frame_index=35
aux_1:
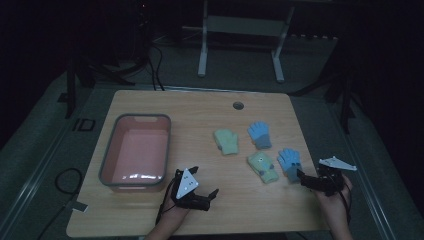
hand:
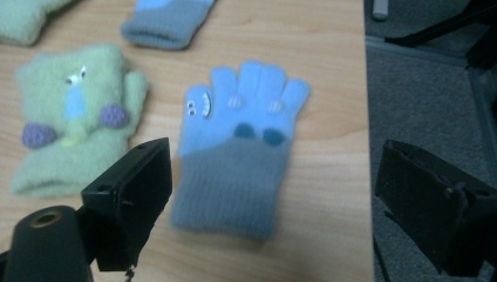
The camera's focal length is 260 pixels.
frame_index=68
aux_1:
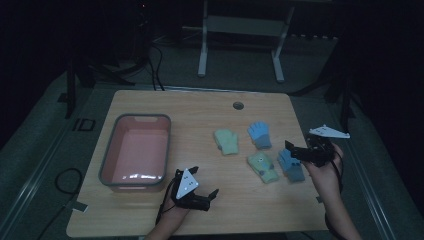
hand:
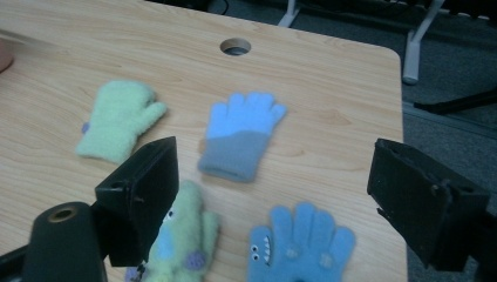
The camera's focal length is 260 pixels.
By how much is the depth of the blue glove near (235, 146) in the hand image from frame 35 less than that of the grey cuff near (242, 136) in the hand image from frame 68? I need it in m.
0.122 m

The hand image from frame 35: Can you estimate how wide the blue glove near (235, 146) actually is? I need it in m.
0.070 m

